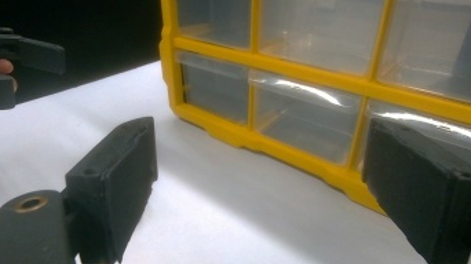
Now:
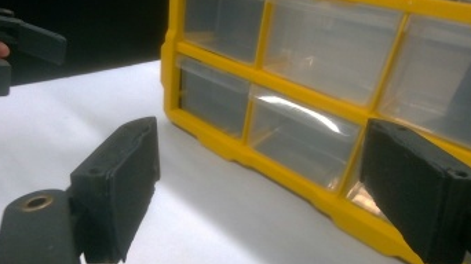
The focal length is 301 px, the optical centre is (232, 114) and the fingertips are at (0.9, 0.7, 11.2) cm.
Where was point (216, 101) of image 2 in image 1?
[219, 90]
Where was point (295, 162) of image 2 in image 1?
[303, 142]
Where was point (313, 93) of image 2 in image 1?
[311, 70]
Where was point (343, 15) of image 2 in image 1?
out of view
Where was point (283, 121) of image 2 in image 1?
[288, 103]
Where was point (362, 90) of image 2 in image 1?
[360, 59]
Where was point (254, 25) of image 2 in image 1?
[245, 10]
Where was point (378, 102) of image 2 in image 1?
[376, 69]
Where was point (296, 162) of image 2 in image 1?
[304, 142]
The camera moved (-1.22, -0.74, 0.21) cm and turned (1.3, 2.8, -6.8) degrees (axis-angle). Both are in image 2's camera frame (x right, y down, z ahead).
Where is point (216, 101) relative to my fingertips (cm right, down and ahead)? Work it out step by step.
In image 1: (219, 90)
Lens distortion: small
Without the rotation = (219, 90) rotated by (-1.3, -2.8, 6.8) degrees = (207, 95)
Disparity in x = 207 - 216 = -9 px, too small to triangulate
Depth by eye ≈ 37.3 cm
Right of the camera = (x - centre x) * depth / focal length = (216 - 232) * 37.3 / 301 = -2.0 cm
Down from the camera = (y - centre y) * depth / focal length = (101 - 114) * 37.3 / 301 = -1.6 cm
Offset = (right, down, depth) - fingertips = (-2.0, -1.6, 37.3) - (0.9, 0.7, 11.2) = (-2.9, -2.3, 26.1) cm
Is that point where the fingertips would close? no
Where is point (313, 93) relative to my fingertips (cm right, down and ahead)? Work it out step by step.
In image 1: (311, 70)
Lens distortion: small
Without the rotation = (311, 70) rotated by (-1.3, -2.8, 6.8) degrees = (299, 86)
Disparity in x = 299 - 313 = -14 px
Pixels from centre = 299 - 232 = 67 px
Depth = (focal length * move right - pixels from centre * move ahead) / disparity = (301 * (-1.22) - 67 * 0.21) / (-14) = (-367.22 - 14.07) / (-14) = -381.29 / (-14) = 27.2 cm
Right of the camera = (x - centre x) * depth / focal length = (313 - 232) * 27.2 / 301 = 7.3 cm
Down from the camera = (y - centre y) * depth / focal length = (93 - 114) * 27.2 / 301 = -1.9 cm
Offset = (right, down, depth) - fingertips = (7.3, -1.9, 27.2) - (0.9, 0.7, 11.2) = (6.4, -2.6, 16.0) cm
Is that point where the fingertips would close? no
